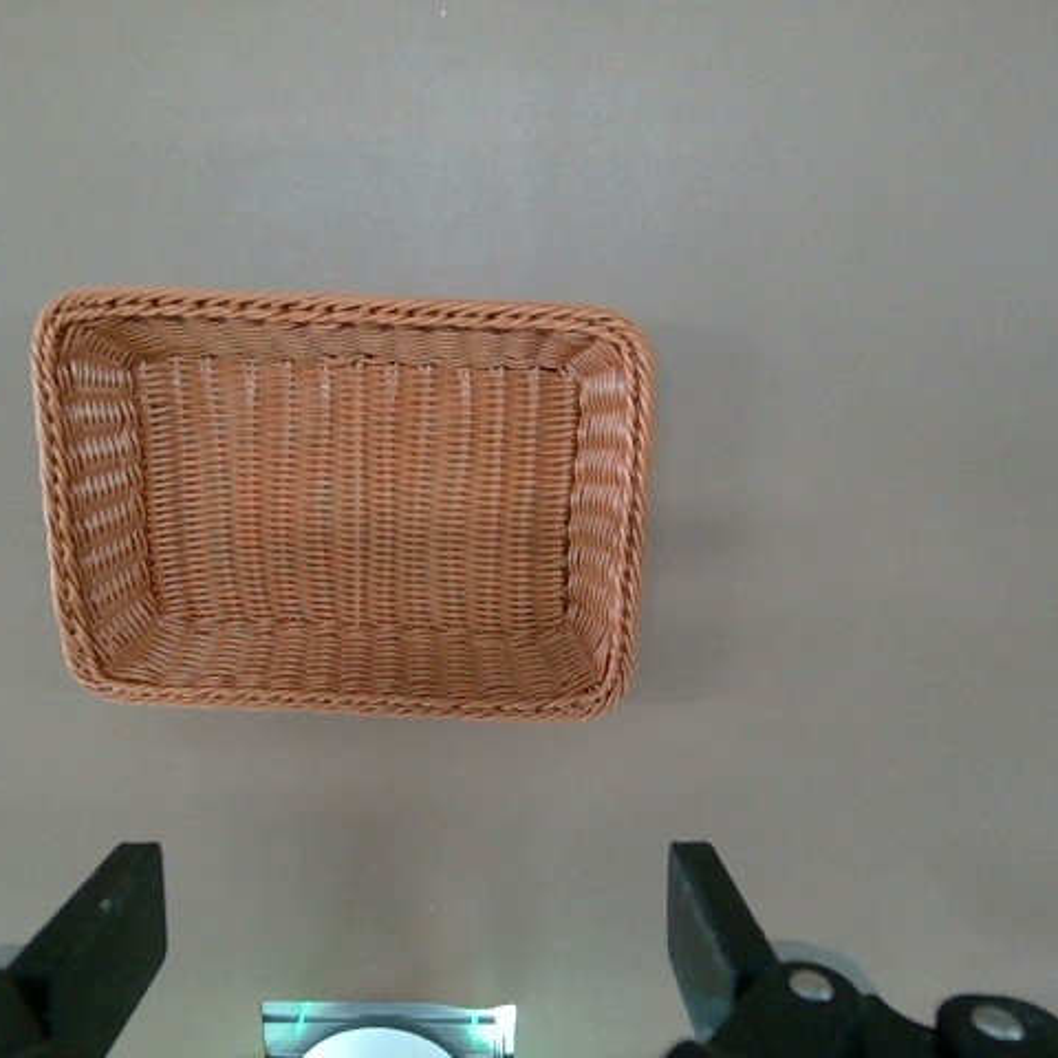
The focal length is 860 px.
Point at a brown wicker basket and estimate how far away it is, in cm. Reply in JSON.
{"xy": [325, 501], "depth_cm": 55.2}
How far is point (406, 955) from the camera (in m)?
0.639
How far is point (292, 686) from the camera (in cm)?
52.9
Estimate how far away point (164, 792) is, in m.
0.608
